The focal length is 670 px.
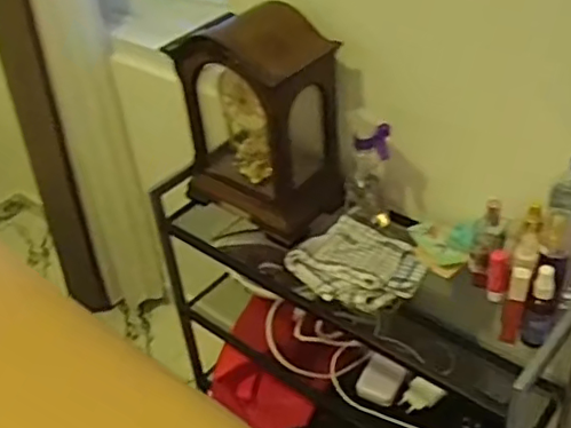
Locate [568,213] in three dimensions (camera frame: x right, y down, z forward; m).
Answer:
(0.319, -0.001, 0.774)

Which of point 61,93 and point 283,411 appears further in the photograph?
point 61,93

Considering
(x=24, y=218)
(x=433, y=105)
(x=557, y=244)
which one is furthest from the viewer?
(x=24, y=218)

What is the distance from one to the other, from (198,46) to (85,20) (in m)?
0.585

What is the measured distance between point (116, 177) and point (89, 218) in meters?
0.145

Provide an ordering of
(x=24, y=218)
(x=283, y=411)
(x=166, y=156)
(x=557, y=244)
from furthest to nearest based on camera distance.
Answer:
(x=24, y=218), (x=166, y=156), (x=283, y=411), (x=557, y=244)

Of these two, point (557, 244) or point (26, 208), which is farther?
point (26, 208)

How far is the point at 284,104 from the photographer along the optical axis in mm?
886

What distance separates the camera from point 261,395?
1.203 metres

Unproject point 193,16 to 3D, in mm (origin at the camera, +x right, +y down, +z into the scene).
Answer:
(-178, -383, 1296)

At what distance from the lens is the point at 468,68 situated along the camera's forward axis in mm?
954

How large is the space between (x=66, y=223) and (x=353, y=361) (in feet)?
3.010

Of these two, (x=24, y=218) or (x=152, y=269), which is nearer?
(x=152, y=269)

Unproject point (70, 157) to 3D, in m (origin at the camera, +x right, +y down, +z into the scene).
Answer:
(-0.504, -0.133, 1.562)

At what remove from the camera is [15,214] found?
2.201 m

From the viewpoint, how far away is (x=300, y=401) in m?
1.175

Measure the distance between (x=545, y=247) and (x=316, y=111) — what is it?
1.296 feet

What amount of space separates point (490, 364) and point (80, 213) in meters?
1.042

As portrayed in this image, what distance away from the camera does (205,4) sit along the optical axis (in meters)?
1.286

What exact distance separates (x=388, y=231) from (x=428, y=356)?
20.4cm

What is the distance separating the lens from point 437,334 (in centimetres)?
111.2

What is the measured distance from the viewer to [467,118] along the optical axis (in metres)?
1.049

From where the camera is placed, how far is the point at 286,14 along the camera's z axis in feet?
3.034
